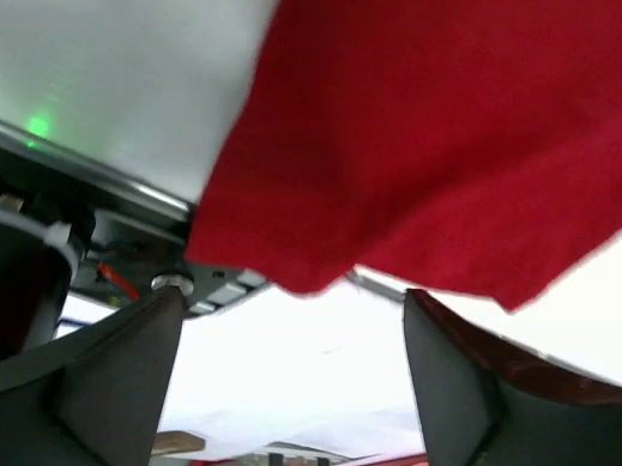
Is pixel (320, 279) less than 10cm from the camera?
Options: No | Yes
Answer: No
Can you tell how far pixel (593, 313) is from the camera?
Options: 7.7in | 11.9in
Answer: 11.9in
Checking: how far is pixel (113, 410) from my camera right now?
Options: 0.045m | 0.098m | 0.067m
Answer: 0.098m
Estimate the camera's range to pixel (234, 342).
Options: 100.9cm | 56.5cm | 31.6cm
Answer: 31.6cm
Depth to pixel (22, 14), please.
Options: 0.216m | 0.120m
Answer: 0.120m
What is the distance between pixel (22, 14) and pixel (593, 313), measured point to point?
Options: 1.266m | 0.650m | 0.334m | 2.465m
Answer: 0.334m
